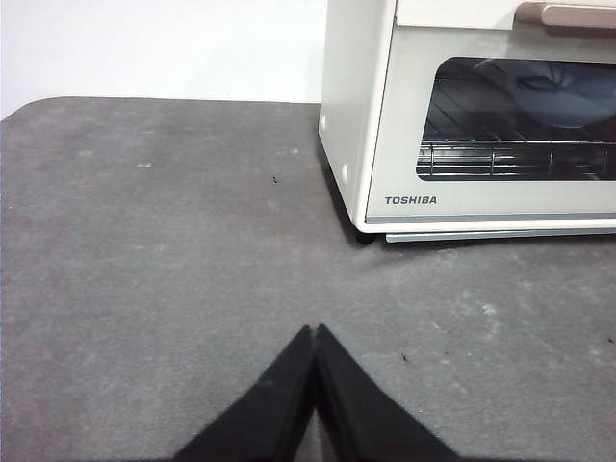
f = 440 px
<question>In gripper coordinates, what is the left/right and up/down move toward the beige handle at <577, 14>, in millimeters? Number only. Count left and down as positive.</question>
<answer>-145, -99</answer>
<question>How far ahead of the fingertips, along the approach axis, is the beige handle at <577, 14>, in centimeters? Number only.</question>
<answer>16.5</answer>
